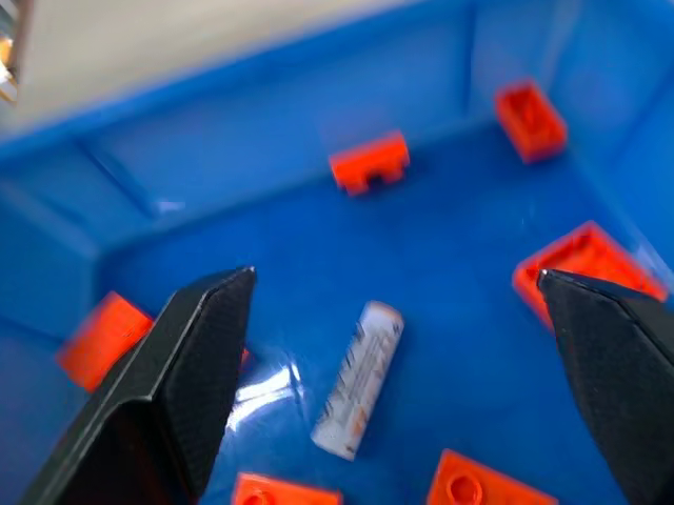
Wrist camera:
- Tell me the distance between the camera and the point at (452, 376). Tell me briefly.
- About 137 millimeters.
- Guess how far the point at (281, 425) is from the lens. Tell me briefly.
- Maybe 140 millimeters.
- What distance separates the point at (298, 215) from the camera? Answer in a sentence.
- The depth is 179 millimeters.
